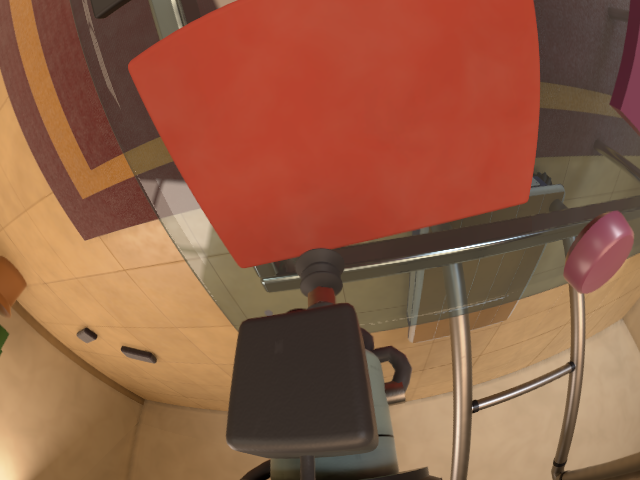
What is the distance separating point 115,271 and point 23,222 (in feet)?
2.097

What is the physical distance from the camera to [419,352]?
1453mm

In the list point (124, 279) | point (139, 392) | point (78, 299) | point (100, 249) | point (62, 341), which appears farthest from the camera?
point (139, 392)

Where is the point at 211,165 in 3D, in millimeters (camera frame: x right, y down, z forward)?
(-75, -52, 172)

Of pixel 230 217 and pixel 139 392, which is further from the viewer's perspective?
pixel 139 392

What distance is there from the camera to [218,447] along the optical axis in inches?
83.68

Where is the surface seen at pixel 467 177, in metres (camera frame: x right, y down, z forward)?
(0.112, -0.048, 0.181)

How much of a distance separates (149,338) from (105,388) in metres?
1.924

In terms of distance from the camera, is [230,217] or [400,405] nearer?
[230,217]

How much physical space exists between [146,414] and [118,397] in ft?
1.507

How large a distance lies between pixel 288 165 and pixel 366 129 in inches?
2.23

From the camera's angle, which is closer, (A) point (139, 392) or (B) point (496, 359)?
(B) point (496, 359)

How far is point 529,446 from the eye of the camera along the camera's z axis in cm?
146.9

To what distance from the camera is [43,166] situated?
0.586 m

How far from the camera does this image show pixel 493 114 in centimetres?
14.7

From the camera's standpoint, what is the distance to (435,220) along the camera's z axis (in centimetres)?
20.7

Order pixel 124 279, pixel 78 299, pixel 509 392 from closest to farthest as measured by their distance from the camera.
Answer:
pixel 509 392, pixel 124 279, pixel 78 299

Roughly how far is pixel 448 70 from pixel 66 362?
10.981 feet

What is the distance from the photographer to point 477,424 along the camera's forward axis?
1854mm

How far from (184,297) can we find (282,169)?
1090mm

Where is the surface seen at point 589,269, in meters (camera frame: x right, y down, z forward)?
(0.374, 0.041, 0.239)

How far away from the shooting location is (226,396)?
2.035 m

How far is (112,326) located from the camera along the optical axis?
1295mm
